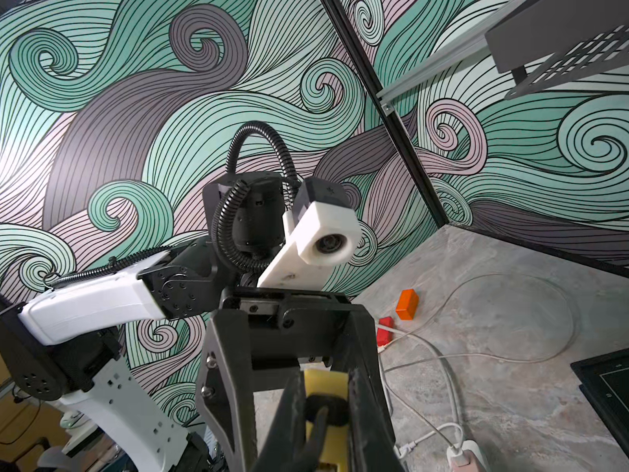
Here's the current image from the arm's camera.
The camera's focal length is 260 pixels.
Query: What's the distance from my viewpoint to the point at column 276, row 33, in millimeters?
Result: Looks like 666 mm.
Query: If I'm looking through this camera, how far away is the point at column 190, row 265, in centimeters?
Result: 27 cm from the camera.
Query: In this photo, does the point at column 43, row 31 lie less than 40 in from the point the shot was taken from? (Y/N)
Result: Y.
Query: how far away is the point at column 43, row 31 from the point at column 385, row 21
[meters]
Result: Best guess: 0.74 m.
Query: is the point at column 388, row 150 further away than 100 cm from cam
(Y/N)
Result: N.
